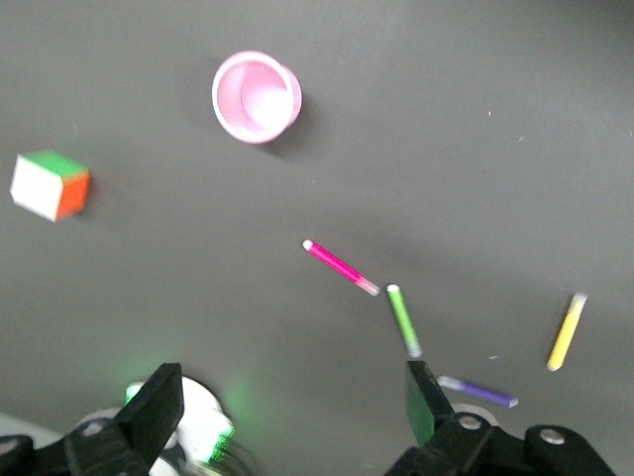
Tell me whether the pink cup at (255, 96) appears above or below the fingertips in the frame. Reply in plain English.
In the frame, the pink cup at (255, 96) is above the fingertips.

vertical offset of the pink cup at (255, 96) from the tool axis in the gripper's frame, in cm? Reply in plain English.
It's 22.3 centimeters up in the gripper's frame.

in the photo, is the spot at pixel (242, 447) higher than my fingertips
No.

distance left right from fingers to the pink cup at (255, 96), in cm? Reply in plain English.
Estimate: 7.6 centimeters to the left.

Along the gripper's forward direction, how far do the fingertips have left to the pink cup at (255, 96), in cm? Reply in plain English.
Looks like 36.1 centimeters.

